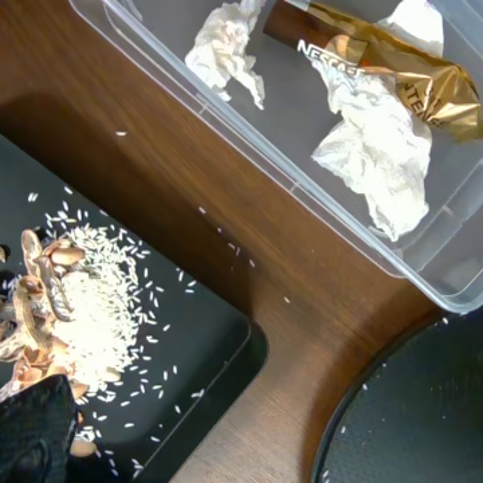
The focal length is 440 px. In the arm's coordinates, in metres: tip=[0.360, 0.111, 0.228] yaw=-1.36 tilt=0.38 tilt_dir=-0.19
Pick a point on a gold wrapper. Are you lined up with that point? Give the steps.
Gold wrapper: at (338, 40)
Where the gripper would land: (241, 253)
Error right in the picture ≈ 0.061 m
Error up in the picture ≈ 0.145 m
Picture right, in the arm's axes = (cos(yaw), sin(yaw)) = (cos(-1.36), sin(-1.36)) = (0.209, -0.978)
Picture up, in the arm's axes = (-sin(yaw), cos(yaw)) = (0.978, 0.209)
Move = error right × picture right + error up × picture up = 0.061 × (0.209, -0.978) + 0.145 × (0.978, 0.209) = (0.155, -0.029) m
Goal = tip + move = (0.360, 0.111) + (0.155, -0.029) = (0.515, 0.082) m
Length of the move = √(0.155² + (-0.029)²) = 0.158 m
Lined up (within 0.02 m)? 0.158 ≥ 0.02, so no
